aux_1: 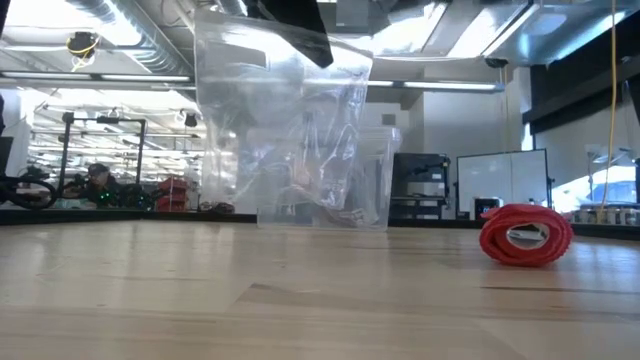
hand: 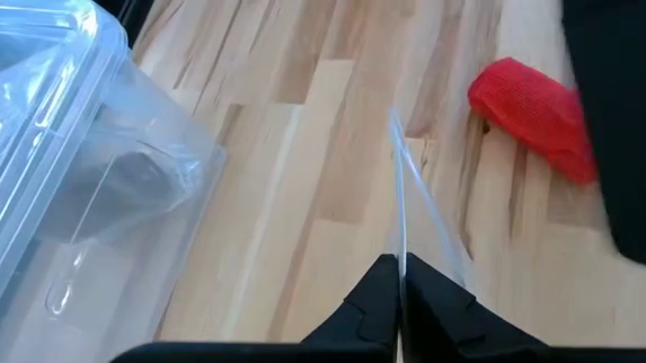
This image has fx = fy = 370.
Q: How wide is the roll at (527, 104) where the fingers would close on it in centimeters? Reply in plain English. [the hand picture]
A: Roughly 5.3 cm.
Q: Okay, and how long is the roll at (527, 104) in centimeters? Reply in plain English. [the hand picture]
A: I make the roll at (527, 104) about 9.6 cm.
